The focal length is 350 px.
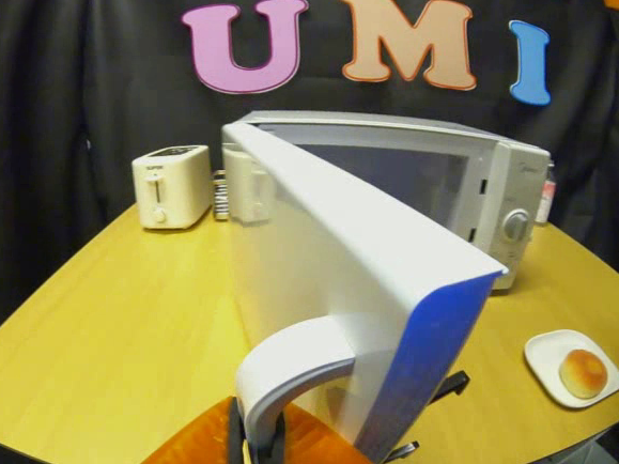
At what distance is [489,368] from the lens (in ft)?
1.007

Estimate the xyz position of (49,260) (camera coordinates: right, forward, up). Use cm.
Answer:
(-62.0, 64.8, -6.5)

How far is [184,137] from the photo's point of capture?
2.530 ft

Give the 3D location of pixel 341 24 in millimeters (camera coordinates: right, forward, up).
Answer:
(95, 652, 544)

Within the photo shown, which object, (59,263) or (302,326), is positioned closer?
(302,326)

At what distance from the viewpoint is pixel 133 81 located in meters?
0.691

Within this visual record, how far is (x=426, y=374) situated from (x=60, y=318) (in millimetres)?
434

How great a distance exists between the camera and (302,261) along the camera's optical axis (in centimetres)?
13.4

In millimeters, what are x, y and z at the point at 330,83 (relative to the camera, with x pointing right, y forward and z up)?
(59, 718, 385)

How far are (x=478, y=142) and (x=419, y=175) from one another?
109 millimetres

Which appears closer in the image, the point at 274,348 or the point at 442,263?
the point at 442,263

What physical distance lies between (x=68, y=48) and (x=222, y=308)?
807 millimetres

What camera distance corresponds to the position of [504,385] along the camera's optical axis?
282mm

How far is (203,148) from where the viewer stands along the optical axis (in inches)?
26.00

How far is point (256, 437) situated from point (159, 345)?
26.9cm

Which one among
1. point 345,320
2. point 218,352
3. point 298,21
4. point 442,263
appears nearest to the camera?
point 442,263

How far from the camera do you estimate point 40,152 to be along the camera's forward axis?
588 mm

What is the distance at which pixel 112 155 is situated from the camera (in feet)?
2.472

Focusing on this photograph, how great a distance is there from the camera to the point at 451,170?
41.3cm

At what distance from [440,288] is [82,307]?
443 mm

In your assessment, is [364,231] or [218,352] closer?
[364,231]

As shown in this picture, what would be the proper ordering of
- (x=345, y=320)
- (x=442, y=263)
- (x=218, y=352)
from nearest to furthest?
(x=442, y=263) < (x=345, y=320) < (x=218, y=352)

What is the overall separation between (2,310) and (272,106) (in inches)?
30.79
